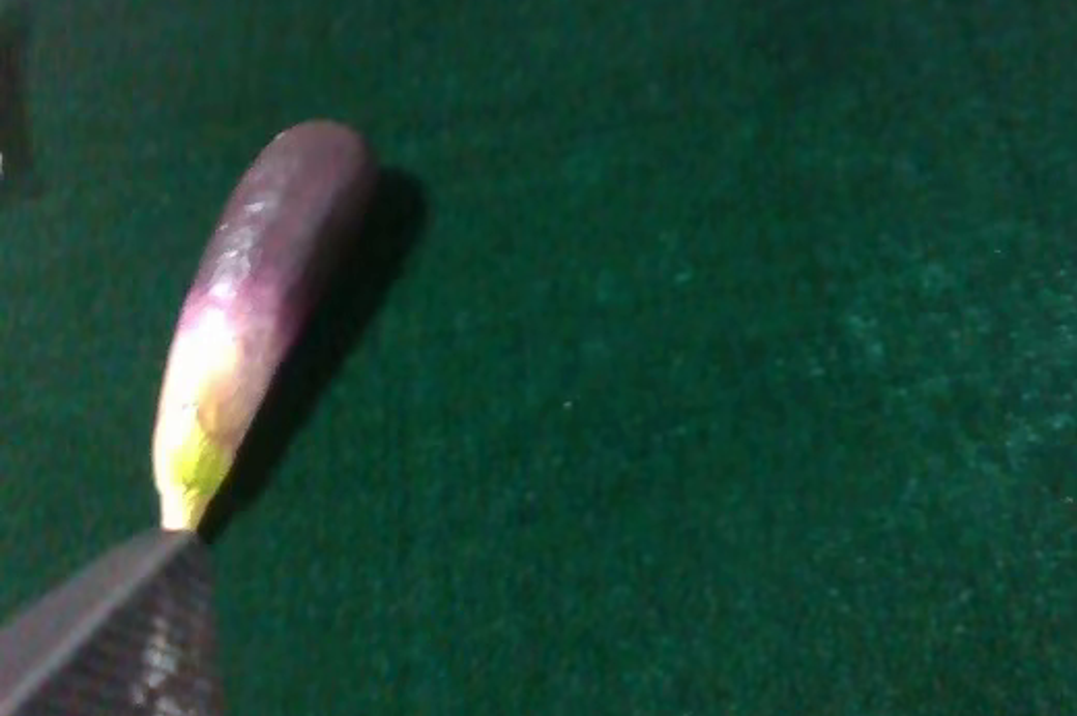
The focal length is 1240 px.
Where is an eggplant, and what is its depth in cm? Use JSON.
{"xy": [293, 216], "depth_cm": 45.2}
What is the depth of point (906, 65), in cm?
52.1
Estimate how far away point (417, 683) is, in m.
0.387
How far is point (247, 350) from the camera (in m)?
0.430
